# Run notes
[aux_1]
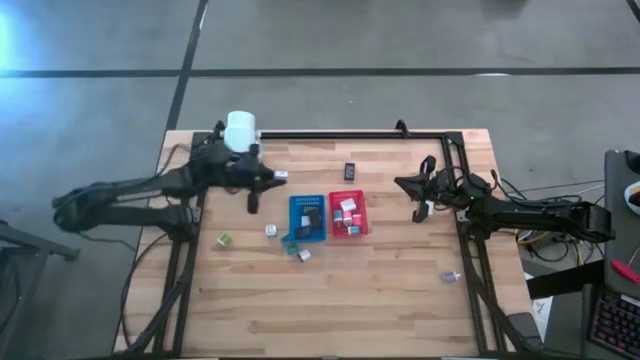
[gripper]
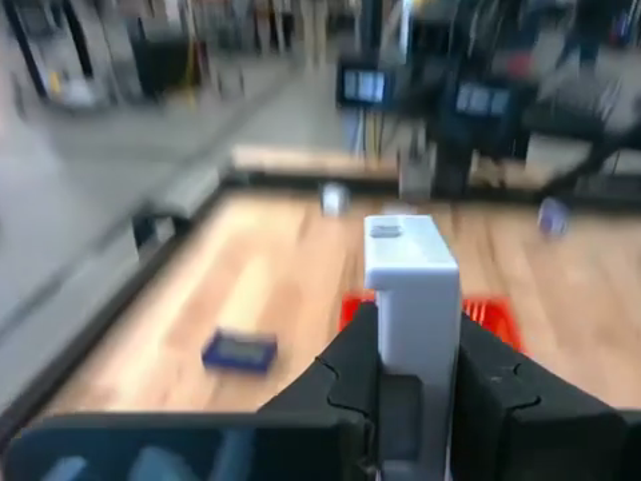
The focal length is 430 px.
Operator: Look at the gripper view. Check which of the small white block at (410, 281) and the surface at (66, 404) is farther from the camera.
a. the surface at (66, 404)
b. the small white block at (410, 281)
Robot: a. the surface at (66, 404)
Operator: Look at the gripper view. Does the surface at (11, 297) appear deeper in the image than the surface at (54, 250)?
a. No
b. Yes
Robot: a. No
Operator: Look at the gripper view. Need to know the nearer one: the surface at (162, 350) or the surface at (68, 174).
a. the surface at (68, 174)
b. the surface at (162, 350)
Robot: b. the surface at (162, 350)
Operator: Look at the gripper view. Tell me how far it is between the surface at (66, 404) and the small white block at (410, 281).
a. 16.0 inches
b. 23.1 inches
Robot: a. 16.0 inches
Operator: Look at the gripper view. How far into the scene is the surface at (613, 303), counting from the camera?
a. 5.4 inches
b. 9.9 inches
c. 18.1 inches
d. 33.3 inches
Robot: c. 18.1 inches
